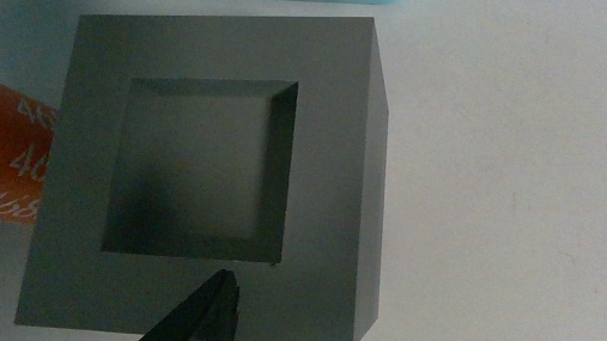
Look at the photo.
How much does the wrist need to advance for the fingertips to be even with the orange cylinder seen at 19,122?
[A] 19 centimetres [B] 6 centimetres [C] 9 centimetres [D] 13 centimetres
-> [B] 6 centimetres
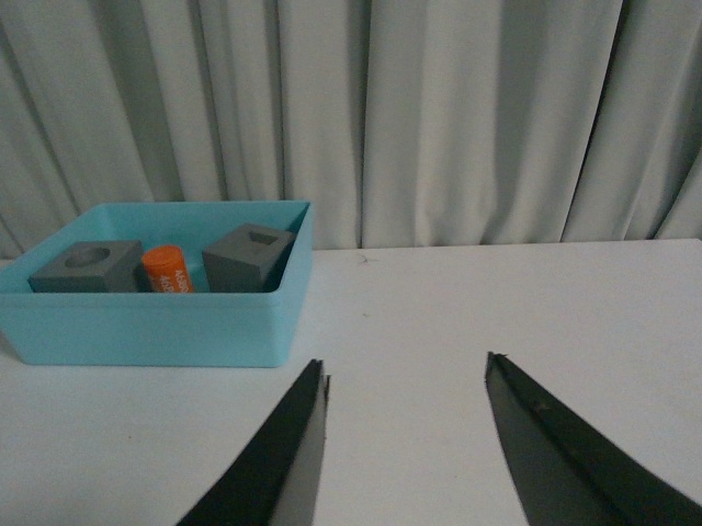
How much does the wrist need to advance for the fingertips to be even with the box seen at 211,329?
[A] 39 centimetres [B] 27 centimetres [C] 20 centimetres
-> [B] 27 centimetres
